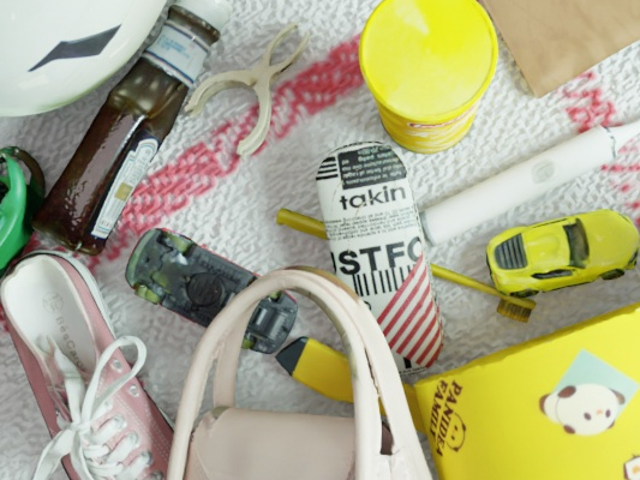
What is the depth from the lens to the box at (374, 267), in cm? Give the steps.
Opposite edges: (354, 143), (408, 372)
Physical size across the line of sight: about 15.7 cm
Apparent size = sqrt((408 - 354)^2 + (372 - 143)^2) = 235 px
Focal length: about 1100 px
Depth = focal length * physical size / apparent size = 1100 * 15.7 / 235 = 73.5 cm
